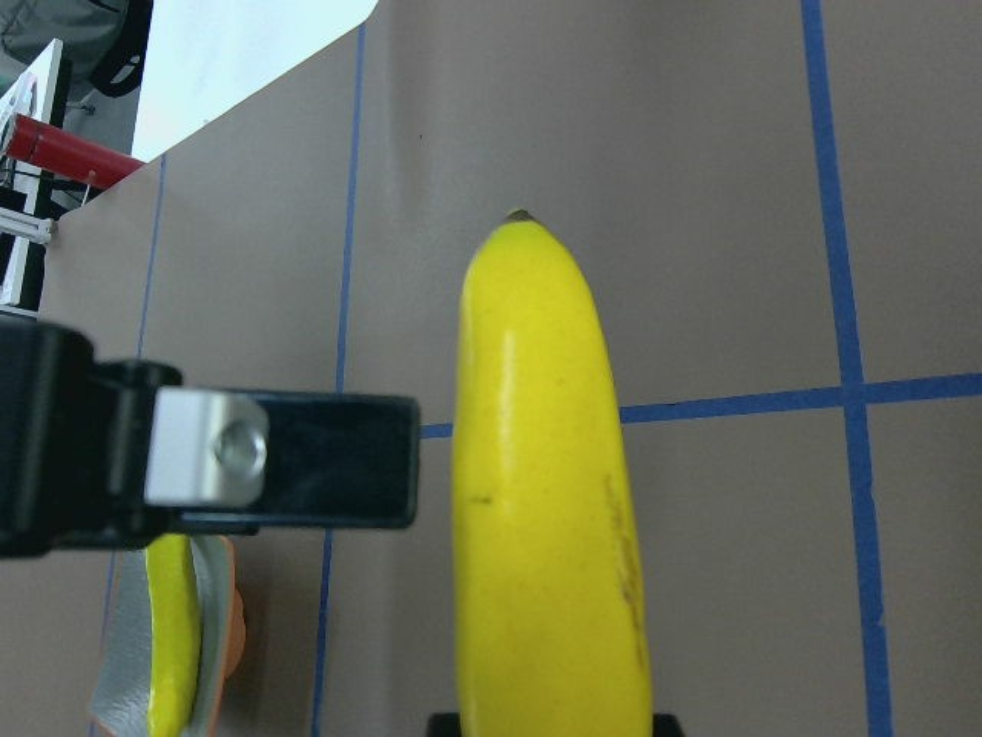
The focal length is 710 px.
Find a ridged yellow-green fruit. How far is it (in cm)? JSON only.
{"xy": [547, 568], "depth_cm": 14.2}
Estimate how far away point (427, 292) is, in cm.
55.4
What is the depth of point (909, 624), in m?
0.31
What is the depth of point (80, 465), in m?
0.08
